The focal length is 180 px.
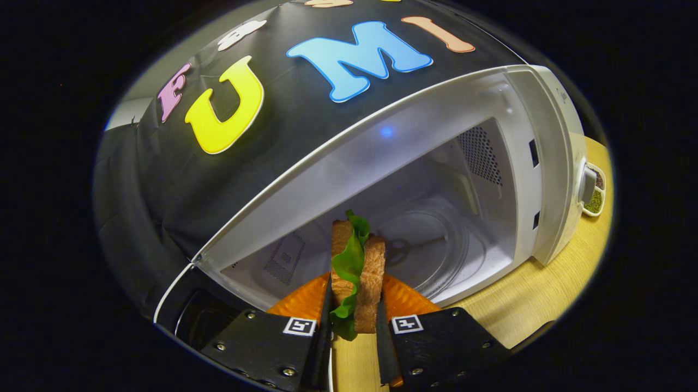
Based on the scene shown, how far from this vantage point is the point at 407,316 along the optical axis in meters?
0.069

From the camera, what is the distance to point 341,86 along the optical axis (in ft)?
1.128

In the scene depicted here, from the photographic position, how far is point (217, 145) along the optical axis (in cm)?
38.2

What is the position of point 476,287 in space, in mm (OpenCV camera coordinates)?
(137, 109, 132)

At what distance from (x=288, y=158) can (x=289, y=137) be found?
6.2cm

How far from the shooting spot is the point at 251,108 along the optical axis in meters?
0.348

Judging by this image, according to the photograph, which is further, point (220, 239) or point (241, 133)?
point (241, 133)

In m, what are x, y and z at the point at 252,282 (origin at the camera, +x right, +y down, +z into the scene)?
(-0.102, 0.098, 0.140)

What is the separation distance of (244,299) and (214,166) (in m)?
0.488

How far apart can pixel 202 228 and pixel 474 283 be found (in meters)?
0.804

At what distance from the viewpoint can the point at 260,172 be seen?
1.387 feet

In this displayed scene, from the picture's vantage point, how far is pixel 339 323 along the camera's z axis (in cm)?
8.6

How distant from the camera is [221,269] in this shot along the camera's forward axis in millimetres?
113

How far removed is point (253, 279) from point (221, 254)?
0.061 m

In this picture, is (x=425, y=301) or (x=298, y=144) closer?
(x=425, y=301)

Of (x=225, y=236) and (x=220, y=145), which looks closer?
(x=225, y=236)

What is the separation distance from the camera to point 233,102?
337mm
